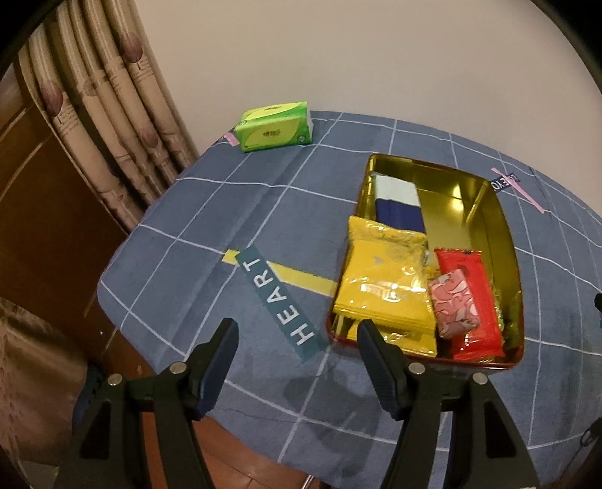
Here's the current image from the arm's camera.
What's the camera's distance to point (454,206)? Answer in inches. 10.2 in.
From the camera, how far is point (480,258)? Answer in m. 0.183 m.
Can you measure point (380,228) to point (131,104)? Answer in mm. 845 mm.
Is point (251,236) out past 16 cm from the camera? Yes.
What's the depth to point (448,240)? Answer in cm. 23.3 cm.
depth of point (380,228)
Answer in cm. 19.6 cm.
